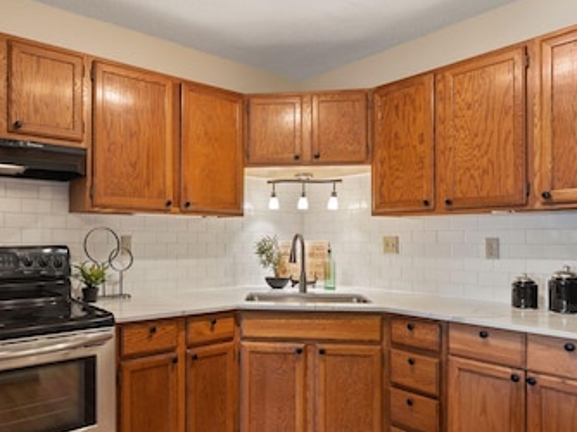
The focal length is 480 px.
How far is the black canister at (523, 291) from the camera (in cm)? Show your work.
Opposite edges: (524, 274), (524, 309)
True size ≈ 18.1 cm
Size in the image = 309 - 274 = 35 px
Depth = focal length · true size / size in the image = 480 · 18.1 / 35 = 248.2 cm
